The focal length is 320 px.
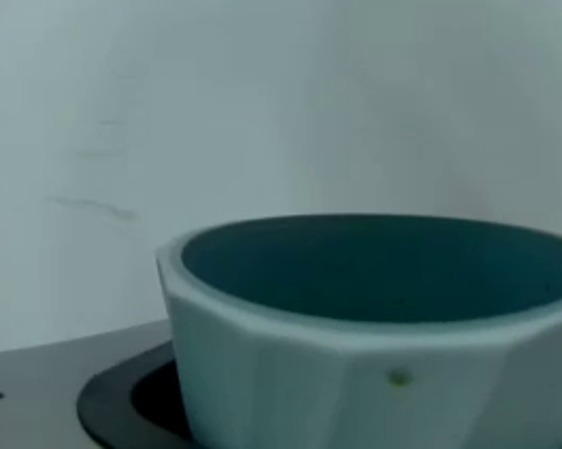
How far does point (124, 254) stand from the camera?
41.0cm

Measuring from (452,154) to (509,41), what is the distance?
101 mm

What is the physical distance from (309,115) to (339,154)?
0.142 ft

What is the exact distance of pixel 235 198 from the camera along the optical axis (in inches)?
12.31

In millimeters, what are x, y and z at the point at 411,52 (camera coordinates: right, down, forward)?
(97, -133, 211)

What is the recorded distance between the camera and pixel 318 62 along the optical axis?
0.253 meters

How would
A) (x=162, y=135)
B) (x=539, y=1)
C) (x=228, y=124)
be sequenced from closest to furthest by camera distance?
(x=539, y=1), (x=228, y=124), (x=162, y=135)

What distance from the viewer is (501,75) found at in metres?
0.179

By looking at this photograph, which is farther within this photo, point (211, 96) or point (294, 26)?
point (211, 96)

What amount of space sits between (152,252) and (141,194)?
2.58 inches

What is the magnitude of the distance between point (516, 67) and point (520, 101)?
27 mm

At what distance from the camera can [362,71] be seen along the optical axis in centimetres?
23.3

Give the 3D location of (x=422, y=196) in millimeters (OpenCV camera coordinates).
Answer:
(104, -18, 225)

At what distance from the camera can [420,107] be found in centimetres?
21.5

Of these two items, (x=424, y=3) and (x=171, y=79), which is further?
(x=171, y=79)

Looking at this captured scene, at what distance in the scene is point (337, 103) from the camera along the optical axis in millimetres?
249

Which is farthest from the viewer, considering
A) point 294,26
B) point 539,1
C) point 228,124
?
point 228,124

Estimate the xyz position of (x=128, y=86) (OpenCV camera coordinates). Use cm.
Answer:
(-19.9, -16.1, 38.5)

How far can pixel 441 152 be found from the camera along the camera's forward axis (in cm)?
21.2

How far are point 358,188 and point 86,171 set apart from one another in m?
0.387

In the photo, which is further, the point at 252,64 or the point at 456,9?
the point at 252,64

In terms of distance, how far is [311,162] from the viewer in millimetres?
268

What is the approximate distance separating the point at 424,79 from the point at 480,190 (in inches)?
3.79
